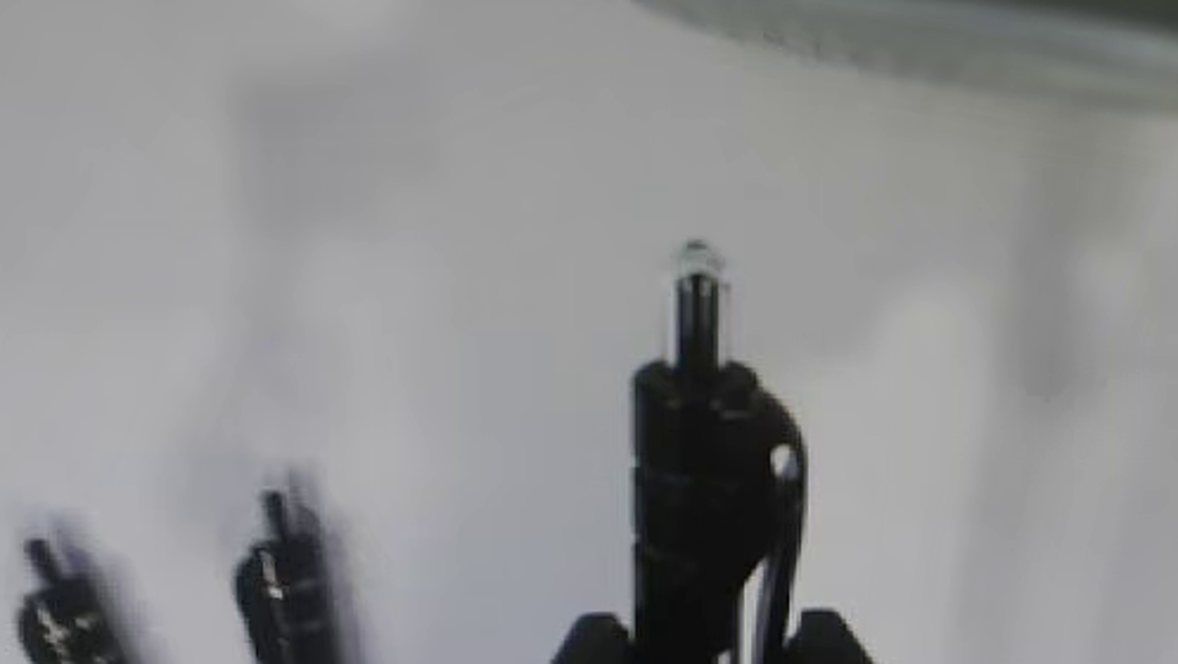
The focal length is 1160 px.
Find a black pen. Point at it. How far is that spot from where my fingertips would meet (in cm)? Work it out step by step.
Where the fingertips would meet: at (700, 648), depth ≈ 12.1 cm
Black pen: at (719, 477), depth ≈ 9.9 cm
Forward = object depth − fingertip depth = 9.9 − 12.1 = -2.2 cm
Right of the fingertips ≈ 0.2 cm
Down from the fingertips ≈ -1.9 cm
Straight-line distance = √(forward² + right² + down²) = √((-2.2)² + 0.2² + (-1.9)²) = 2.9 cm
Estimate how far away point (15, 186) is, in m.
0.226
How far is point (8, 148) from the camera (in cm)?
22.5
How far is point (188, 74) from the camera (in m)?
0.221
